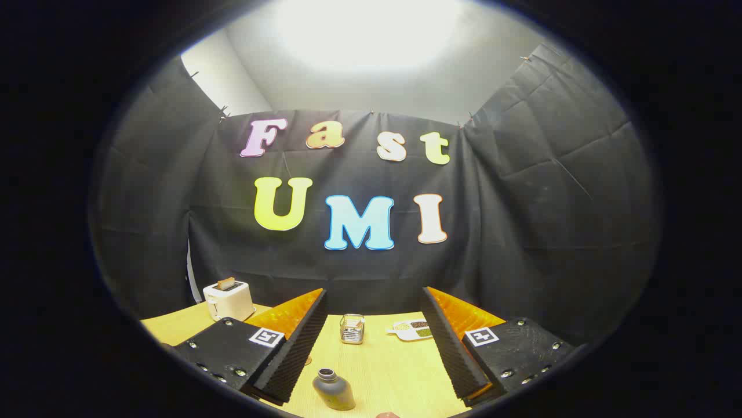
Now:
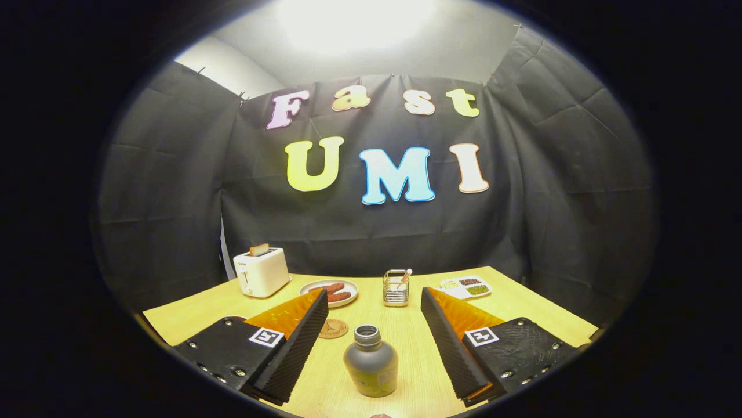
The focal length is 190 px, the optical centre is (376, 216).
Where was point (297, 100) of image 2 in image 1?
[273, 128]
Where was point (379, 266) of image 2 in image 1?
[337, 306]
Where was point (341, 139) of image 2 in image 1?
[309, 181]
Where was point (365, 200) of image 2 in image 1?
[327, 245]
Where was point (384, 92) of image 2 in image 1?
[359, 131]
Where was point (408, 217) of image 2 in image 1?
[367, 263]
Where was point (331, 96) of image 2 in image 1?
[308, 129]
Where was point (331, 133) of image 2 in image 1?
[300, 173]
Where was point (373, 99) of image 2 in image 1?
[347, 139]
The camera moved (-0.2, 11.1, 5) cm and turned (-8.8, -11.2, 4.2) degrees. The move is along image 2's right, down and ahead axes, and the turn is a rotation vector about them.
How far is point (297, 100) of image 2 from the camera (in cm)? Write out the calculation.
Same point in image 1: (273, 128)
Lens distortion: too large to triangulate
Depth ≈ 96.8 cm
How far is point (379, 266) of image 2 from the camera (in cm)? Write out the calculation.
Same point in image 1: (337, 306)
Lens distortion: too large to triangulate
Depth ≈ 85.4 cm
